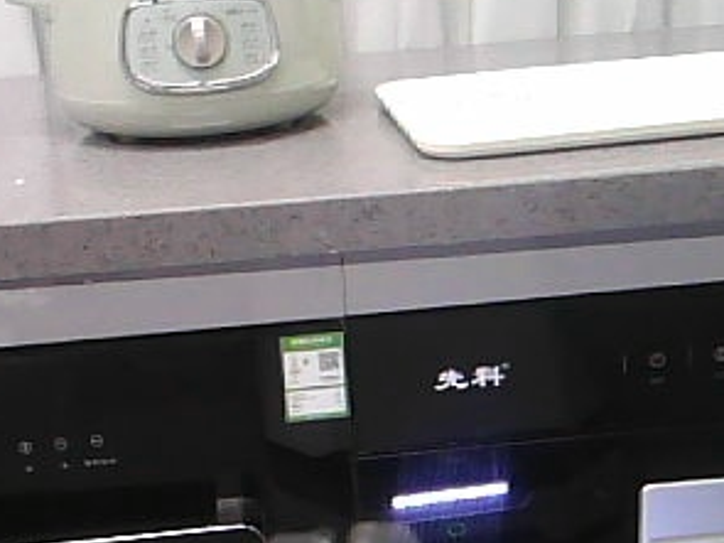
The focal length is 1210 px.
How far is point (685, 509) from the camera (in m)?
0.906
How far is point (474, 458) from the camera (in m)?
0.877
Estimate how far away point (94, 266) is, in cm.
79.8
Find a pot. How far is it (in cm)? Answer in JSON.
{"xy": [187, 42], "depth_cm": 90.7}
